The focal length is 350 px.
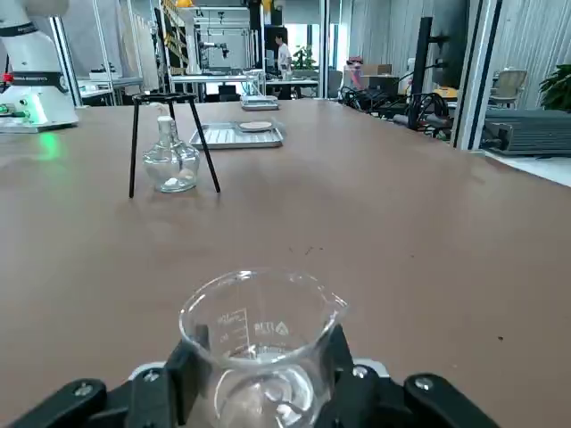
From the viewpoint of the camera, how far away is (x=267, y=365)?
0.438 feet

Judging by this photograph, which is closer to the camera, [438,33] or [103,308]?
[103,308]

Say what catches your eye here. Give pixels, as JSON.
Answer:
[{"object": "clear glass beaker", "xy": [259, 348]}]

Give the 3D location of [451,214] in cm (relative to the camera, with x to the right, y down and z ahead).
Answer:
(19.1, -0.1, 39.8)

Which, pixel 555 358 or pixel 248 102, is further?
pixel 248 102

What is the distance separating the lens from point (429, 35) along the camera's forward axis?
1.28 metres

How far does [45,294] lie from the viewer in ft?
0.86

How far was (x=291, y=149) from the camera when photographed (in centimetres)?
70.9

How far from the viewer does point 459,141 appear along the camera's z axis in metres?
0.67

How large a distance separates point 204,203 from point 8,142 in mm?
688

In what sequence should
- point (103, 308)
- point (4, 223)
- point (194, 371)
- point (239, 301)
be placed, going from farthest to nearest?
point (4, 223) > point (103, 308) > point (239, 301) > point (194, 371)

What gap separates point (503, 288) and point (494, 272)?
0.02 meters

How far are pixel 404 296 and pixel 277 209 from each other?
0.20m

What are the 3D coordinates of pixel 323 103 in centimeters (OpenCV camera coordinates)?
(16.3, -49.5, 152.7)

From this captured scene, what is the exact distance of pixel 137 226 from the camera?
0.37 m

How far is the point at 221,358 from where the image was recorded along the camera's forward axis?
132 millimetres

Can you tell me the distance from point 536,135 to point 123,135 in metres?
0.93

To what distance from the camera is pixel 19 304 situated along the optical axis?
0.821 feet
